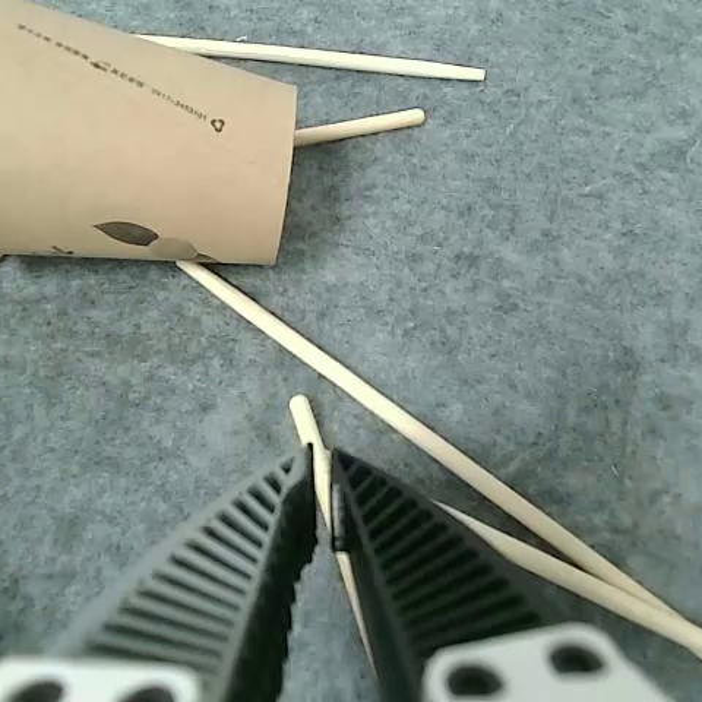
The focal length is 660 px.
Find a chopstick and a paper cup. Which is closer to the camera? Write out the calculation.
Chopstick: pixel (307, 430), depth ≈ 15.5 cm
Paper cup: pixel (95, 146), depth ≈ 13.4 cm
Depths: 13.4 < 15.5
Answer: paper cup
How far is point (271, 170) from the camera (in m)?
0.146
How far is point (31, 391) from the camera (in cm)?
15.5
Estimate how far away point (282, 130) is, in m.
0.146
